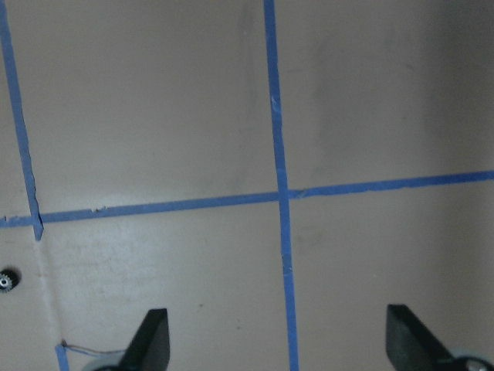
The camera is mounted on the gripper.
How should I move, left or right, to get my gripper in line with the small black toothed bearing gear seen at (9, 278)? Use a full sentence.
To reach the small black toothed bearing gear seen at (9, 278), the hand has to go left.
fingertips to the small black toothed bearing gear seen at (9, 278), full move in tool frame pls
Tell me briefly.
You'd move 10.1 inches left, 2.3 inches down and 7.8 inches forward.
